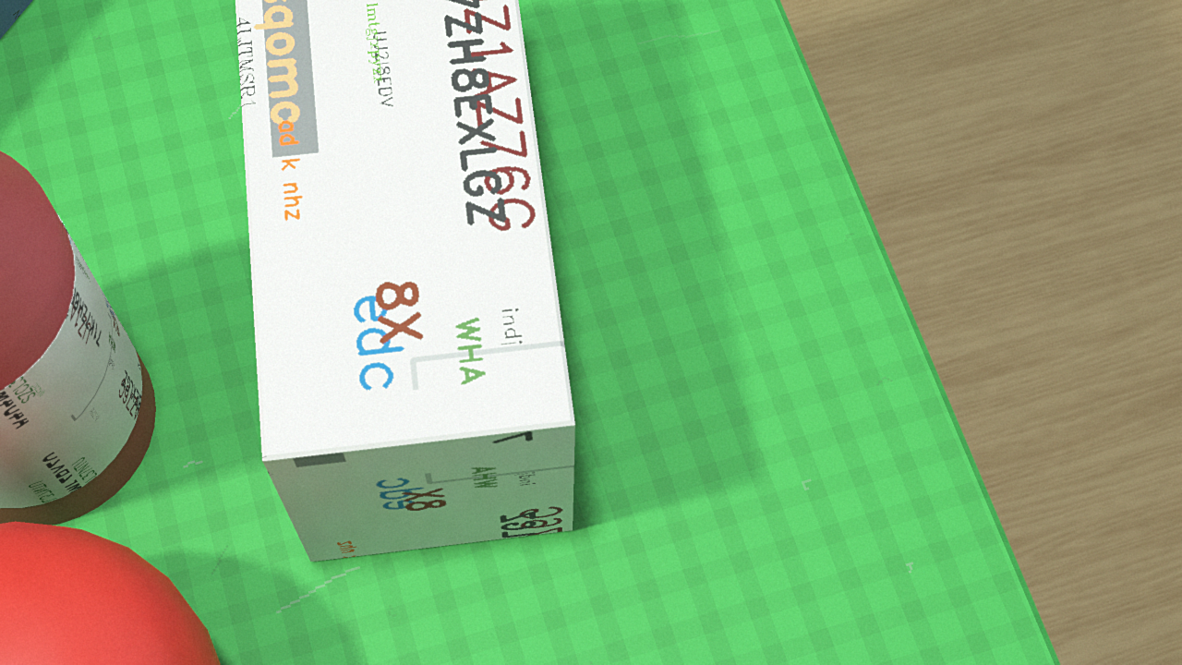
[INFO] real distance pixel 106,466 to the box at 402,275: 9.1 centimetres
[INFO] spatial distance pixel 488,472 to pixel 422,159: 6.5 centimetres
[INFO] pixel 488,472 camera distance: 35.2 centimetres
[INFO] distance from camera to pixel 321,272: 34.4 centimetres
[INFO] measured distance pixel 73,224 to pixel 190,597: 10.0 centimetres
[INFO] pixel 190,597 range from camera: 39.1 centimetres
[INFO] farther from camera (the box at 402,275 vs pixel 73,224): Pixel 73,224
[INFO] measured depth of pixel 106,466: 38.7 centimetres
